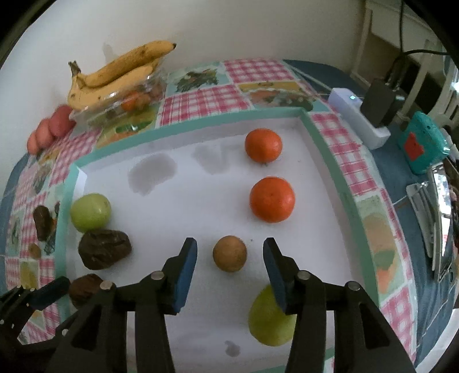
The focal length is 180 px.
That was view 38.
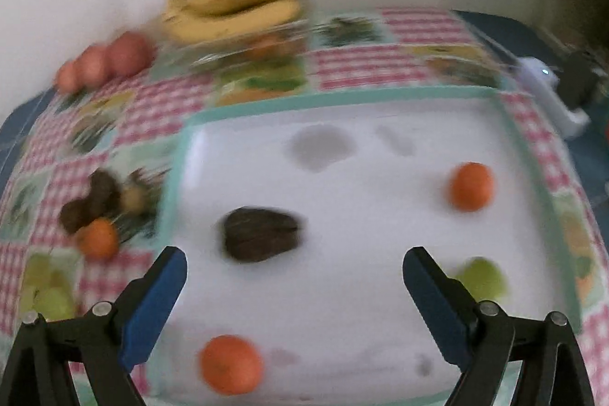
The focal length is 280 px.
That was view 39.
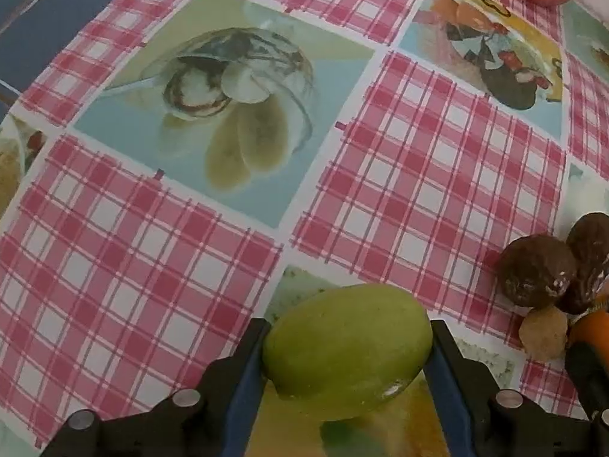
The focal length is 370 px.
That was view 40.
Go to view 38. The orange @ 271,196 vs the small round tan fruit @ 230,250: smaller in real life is the small round tan fruit.
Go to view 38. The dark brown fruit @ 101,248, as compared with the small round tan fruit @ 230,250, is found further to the left in the image.
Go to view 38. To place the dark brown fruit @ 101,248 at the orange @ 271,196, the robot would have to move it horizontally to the right in the image.
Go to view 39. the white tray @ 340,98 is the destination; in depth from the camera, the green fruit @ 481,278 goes farther
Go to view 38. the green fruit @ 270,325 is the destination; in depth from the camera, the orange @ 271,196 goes closer
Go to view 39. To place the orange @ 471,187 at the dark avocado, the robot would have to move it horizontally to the left in the image.
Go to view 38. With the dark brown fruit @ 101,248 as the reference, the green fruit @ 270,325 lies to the right in the picture.
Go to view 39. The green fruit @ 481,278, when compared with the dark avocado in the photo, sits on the right.
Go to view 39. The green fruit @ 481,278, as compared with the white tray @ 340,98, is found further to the right in the image.
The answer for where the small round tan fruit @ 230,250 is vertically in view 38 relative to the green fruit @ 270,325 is up.
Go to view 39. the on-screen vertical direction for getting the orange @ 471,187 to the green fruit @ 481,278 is down
